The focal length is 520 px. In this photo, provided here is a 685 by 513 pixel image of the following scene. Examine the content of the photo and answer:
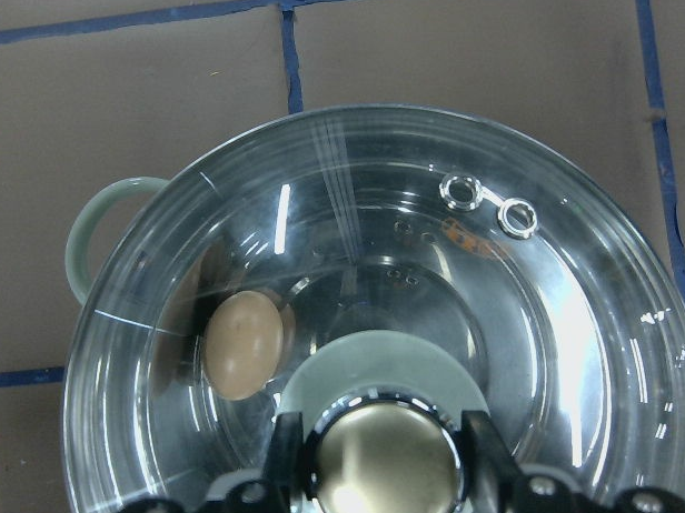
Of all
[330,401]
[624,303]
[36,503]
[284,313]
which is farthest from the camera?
[36,503]

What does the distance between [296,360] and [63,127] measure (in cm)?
23.7

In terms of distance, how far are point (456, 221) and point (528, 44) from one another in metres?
0.19

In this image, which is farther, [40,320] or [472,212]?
[40,320]

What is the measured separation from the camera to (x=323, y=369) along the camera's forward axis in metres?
0.16

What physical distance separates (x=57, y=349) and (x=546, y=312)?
0.31m

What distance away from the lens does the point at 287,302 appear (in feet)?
0.88

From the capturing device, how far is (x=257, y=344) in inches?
10.32

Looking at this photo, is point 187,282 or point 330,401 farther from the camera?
point 187,282

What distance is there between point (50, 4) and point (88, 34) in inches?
1.42

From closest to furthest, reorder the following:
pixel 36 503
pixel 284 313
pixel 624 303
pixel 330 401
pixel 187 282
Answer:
pixel 330 401, pixel 624 303, pixel 187 282, pixel 284 313, pixel 36 503

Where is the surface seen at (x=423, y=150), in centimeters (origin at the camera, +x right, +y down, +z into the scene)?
(3.3, -4.3, 21.0)

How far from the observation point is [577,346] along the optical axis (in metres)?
0.22

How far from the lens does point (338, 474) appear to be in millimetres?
135

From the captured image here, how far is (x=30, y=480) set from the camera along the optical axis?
1.144 feet

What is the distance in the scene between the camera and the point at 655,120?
345mm

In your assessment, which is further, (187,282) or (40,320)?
(40,320)

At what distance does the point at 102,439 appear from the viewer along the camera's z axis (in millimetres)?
202

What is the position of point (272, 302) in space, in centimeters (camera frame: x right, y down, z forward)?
(-3.6, 2.4, 26.7)

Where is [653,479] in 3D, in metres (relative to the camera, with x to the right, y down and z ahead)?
(0.120, 0.086, 0.199)

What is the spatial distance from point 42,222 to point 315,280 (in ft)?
0.71

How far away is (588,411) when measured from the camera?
0.719 ft

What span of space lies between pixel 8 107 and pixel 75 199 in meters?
0.08
